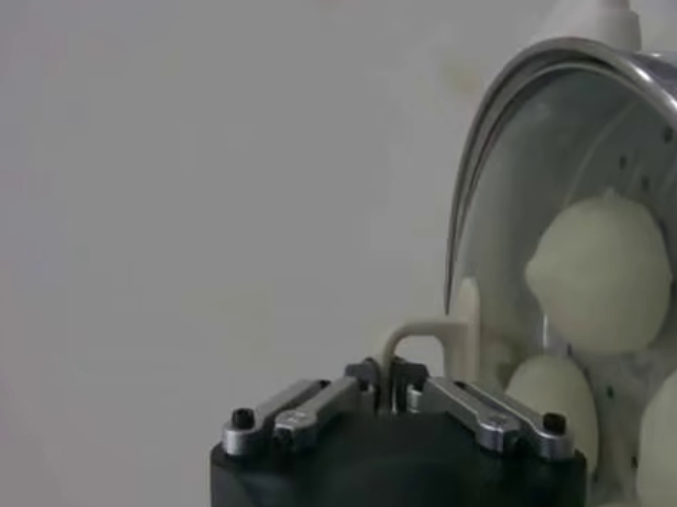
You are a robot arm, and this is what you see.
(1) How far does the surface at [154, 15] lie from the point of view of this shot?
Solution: 56.4cm
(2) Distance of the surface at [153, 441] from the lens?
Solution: 51.9cm
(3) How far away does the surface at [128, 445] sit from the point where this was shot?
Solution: 52.0cm
